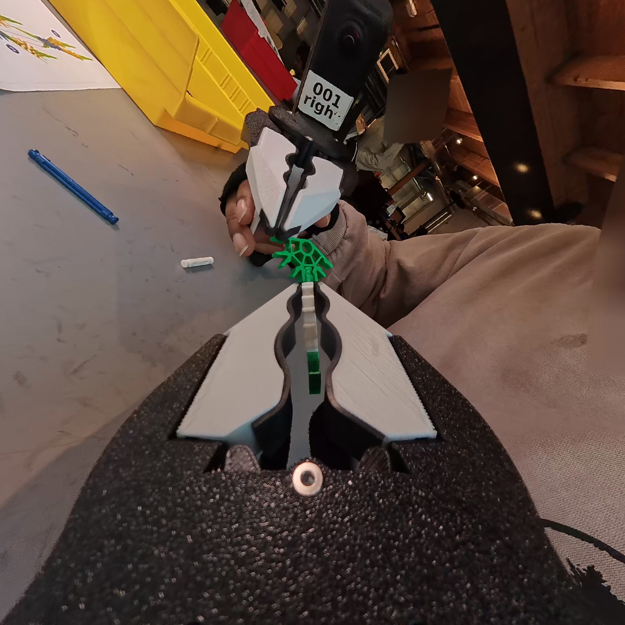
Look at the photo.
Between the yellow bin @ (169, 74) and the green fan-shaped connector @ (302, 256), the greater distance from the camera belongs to the yellow bin.
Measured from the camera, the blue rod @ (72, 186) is 16.8 centimetres away.
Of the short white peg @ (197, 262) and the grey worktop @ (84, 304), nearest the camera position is the grey worktop.
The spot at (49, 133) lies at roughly 18.4 centimetres from the camera.
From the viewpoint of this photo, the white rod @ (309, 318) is 13.1 centimetres away.
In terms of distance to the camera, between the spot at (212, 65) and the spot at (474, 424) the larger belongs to the spot at (212, 65).
